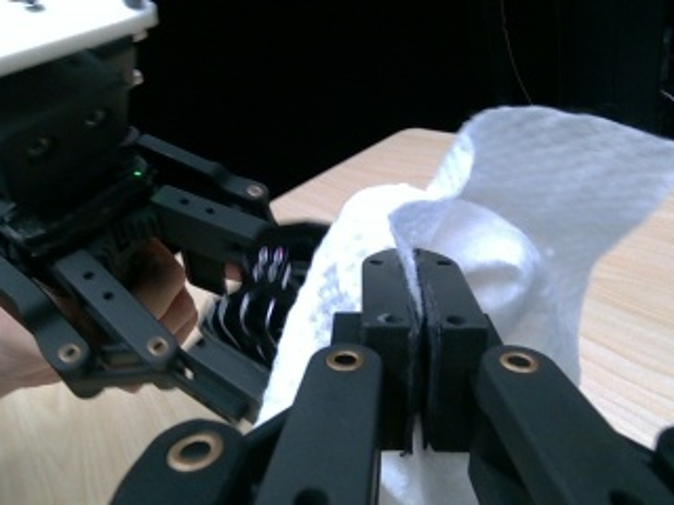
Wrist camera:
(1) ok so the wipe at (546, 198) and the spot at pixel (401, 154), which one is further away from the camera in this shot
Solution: That's the spot at pixel (401, 154).
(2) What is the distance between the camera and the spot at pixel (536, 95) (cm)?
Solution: Estimated at 143.8 cm.
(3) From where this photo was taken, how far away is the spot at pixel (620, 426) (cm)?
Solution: 22.7 cm from the camera.
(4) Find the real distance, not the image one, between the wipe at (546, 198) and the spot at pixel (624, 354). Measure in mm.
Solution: I get 201 mm.
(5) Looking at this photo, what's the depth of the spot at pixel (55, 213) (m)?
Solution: The spot at pixel (55, 213) sits about 0.147 m away.
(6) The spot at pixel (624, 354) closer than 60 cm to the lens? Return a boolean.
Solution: true
